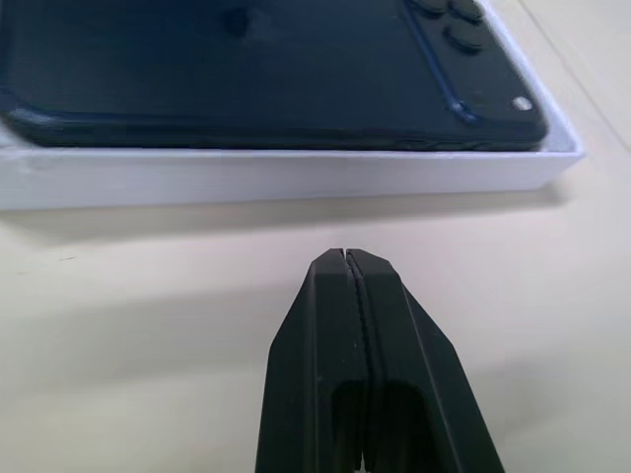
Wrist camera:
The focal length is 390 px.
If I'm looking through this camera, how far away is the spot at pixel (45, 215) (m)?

Roughly 0.102 m

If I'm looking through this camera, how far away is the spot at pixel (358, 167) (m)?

Roughly 0.115 m

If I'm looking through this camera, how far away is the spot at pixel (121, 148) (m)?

Roughly 0.092 m

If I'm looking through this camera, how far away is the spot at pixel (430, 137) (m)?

Roughly 0.121 m

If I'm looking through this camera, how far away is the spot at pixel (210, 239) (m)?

Roughly 0.111 m

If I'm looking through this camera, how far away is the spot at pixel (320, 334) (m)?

Roughly 0.063 m

